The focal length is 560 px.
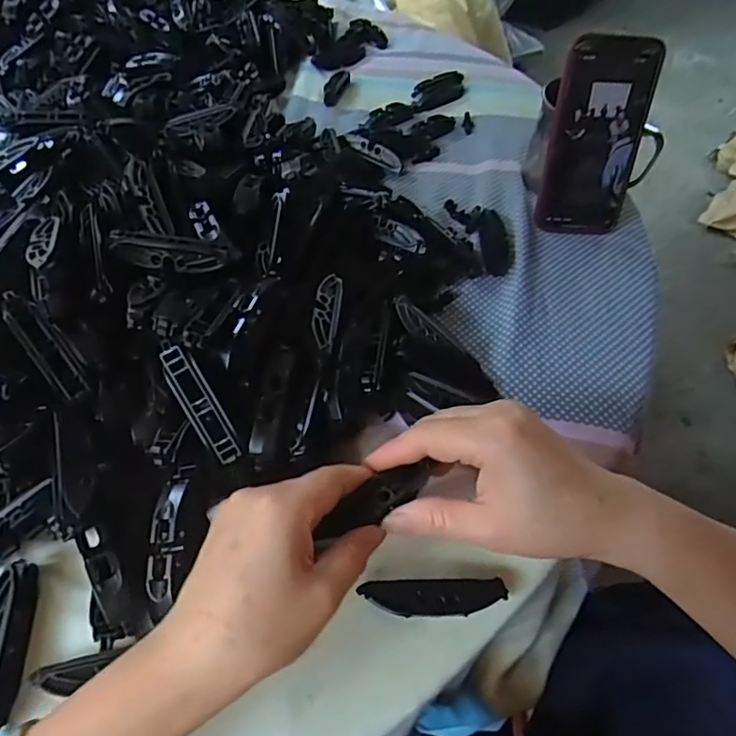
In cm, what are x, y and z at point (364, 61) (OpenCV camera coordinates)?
(-0.4, -41.9, 77.1)

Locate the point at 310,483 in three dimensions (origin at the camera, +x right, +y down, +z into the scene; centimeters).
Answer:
(-2.6, 5.3, 26.0)

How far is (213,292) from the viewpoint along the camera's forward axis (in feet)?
1.202

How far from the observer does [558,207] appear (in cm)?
53.3

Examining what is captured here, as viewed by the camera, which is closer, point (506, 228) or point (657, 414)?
point (506, 228)

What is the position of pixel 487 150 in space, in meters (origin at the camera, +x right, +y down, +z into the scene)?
(0.134, -0.244, 0.633)

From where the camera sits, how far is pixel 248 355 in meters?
0.351

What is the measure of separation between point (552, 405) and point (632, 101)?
0.929 feet

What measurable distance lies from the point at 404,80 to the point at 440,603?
0.639m

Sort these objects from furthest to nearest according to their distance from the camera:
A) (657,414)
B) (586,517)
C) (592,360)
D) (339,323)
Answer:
(657,414), (592,360), (339,323), (586,517)

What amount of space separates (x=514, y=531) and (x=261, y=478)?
0.500 ft

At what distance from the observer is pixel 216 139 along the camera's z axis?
461 millimetres

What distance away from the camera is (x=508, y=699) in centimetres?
47.8

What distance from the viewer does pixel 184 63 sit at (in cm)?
69.4

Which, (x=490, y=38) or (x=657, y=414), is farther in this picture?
(x=490, y=38)

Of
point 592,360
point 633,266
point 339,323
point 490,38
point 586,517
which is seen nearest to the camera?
point 586,517

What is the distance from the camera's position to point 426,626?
31.7 centimetres

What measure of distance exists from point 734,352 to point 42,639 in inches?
63.66

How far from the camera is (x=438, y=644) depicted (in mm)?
310

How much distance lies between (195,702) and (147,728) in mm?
18

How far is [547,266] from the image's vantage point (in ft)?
1.642

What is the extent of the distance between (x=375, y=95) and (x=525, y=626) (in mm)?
605

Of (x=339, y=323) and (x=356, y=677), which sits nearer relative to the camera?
(x=356, y=677)
